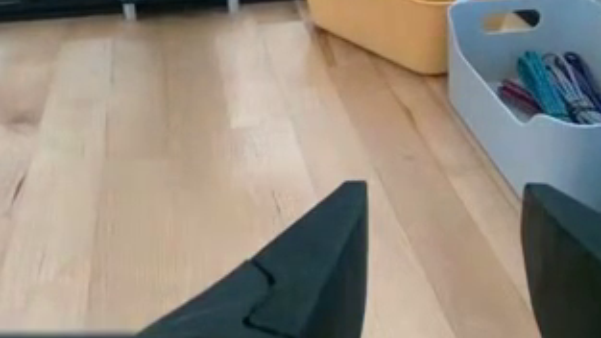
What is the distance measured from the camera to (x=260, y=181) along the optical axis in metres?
0.448

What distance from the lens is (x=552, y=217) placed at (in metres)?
0.088

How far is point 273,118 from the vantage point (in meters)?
0.513

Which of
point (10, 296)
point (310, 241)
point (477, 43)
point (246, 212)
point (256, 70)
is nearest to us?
point (310, 241)

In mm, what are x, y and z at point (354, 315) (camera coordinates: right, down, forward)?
(8, 21, 91)

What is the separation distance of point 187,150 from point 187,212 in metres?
0.070

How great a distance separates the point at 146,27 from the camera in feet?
2.142

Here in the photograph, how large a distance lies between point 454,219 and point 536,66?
0.606 feet

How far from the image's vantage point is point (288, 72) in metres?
0.572

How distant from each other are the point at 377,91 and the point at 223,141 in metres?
0.144

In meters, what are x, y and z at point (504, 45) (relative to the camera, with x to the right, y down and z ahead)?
(0.176, -0.106, 0.514)

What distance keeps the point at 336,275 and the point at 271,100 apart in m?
0.464

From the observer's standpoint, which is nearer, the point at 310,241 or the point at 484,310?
the point at 310,241

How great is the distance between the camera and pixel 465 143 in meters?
0.473

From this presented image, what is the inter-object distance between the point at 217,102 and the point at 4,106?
0.169m

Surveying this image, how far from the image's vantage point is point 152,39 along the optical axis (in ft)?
2.074

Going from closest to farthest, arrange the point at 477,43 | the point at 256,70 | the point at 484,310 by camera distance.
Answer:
1. the point at 484,310
2. the point at 477,43
3. the point at 256,70

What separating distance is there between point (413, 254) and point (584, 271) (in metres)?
0.311

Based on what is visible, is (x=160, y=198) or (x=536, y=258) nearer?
(x=536, y=258)

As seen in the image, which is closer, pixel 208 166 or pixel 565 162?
pixel 565 162

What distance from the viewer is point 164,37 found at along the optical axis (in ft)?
2.086

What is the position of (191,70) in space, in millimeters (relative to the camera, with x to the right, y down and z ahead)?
(-97, -91, 579)

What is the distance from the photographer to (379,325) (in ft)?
1.130
